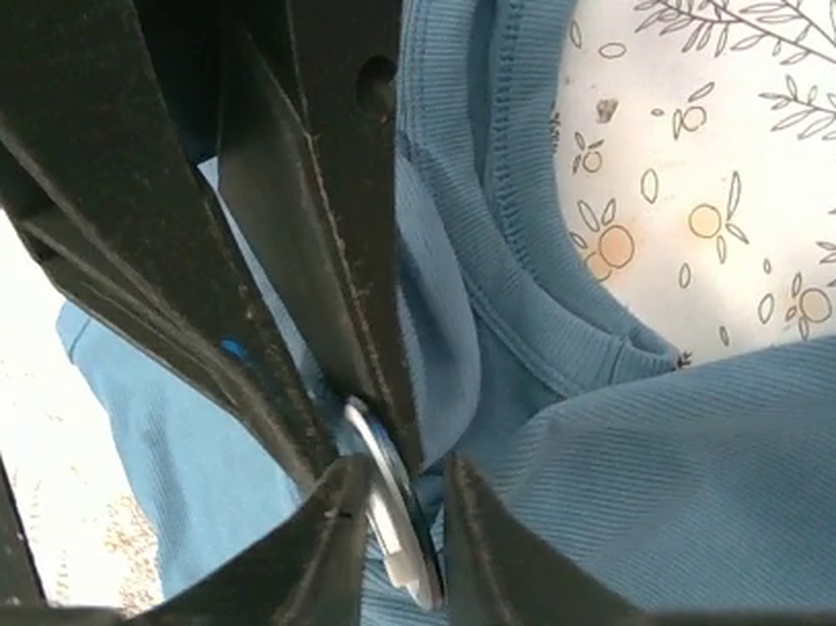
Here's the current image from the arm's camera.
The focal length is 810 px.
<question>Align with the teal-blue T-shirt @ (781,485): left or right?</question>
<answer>My answer: right.</answer>
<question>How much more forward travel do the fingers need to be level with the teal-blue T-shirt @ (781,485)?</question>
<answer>24 mm forward.</answer>
